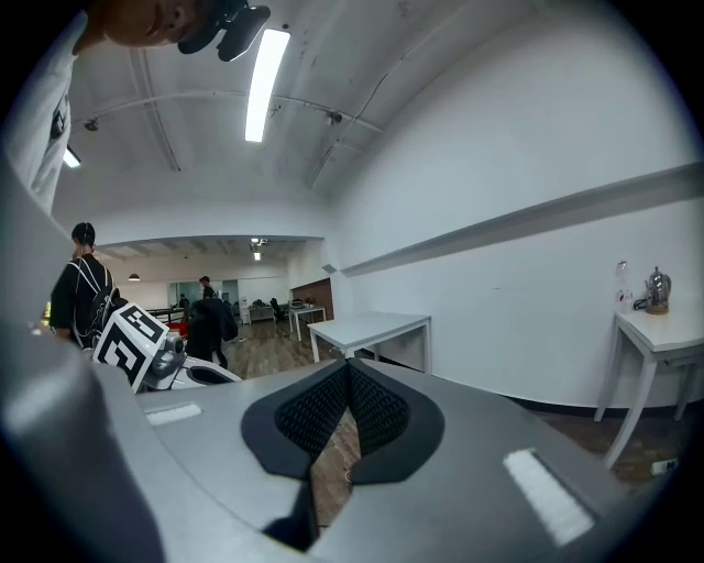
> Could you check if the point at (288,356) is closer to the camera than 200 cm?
No.
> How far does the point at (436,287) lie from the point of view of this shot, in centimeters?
152.1 cm.
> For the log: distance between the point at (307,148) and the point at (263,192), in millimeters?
1049 mm.
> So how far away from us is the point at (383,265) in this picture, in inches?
85.1 in.
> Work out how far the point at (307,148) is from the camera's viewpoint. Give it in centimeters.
212.3 cm.
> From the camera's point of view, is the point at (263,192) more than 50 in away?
Yes.
